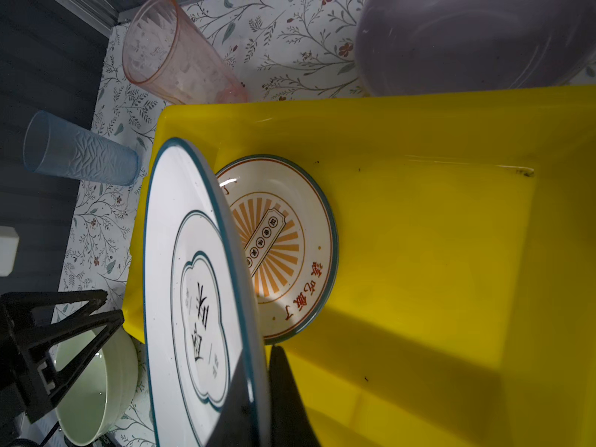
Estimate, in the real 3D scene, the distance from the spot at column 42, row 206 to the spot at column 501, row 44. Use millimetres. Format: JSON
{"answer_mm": 785}
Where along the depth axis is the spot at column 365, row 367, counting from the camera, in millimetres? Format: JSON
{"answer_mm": 258}
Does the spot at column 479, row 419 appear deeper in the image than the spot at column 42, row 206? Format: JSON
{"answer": false}
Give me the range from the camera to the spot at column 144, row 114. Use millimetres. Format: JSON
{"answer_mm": 424}
